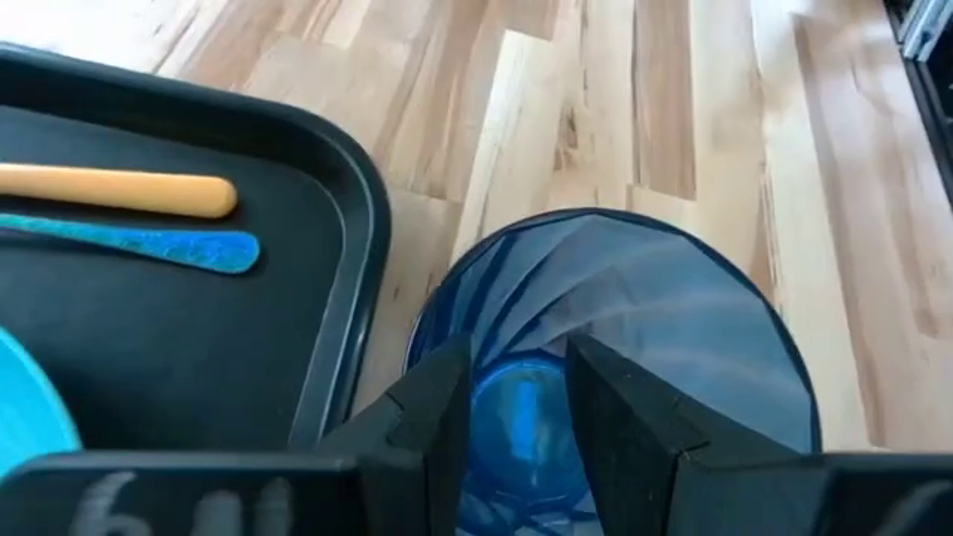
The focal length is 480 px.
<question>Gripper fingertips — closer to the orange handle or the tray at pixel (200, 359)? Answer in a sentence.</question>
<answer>Closer one's the tray.</answer>
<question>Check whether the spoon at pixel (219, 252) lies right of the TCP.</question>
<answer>No</answer>
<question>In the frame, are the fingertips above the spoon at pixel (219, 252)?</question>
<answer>No.</answer>
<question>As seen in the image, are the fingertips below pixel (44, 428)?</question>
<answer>No.</answer>
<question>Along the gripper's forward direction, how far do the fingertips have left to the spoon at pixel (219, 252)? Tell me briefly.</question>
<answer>11.0cm or so.</answer>
